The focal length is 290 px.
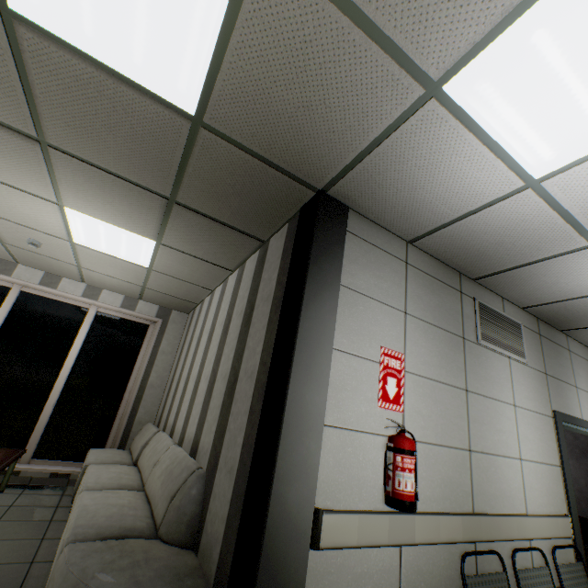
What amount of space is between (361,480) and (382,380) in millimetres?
664

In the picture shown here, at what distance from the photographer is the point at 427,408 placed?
2342 mm

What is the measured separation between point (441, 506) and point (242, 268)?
9.85ft

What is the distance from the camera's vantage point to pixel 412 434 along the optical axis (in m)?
2.01

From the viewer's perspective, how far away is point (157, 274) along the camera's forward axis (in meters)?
4.54

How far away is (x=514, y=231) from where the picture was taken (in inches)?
93.2

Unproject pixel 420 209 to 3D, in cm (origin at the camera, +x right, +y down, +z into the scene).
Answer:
(100, -67, 232)

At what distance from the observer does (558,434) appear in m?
3.26

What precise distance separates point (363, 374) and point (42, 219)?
404 centimetres

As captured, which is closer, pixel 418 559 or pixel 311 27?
pixel 311 27

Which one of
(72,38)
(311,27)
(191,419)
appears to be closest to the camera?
(311,27)

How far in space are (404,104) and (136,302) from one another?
234 inches

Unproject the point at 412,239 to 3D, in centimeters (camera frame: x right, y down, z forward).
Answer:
(109, -50, 271)

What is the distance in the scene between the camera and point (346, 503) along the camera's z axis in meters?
1.78

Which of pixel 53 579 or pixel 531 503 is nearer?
pixel 53 579

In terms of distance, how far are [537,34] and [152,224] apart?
10.7ft

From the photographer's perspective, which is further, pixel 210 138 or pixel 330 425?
pixel 210 138

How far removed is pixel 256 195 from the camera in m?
2.48

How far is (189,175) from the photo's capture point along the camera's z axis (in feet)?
7.86

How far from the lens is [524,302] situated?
3441 mm

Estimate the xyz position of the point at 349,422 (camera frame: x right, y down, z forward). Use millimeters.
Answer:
(366, 843, 1935)

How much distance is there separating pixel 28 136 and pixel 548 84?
11.3 feet

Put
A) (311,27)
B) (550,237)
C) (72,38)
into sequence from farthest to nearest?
(550,237), (72,38), (311,27)
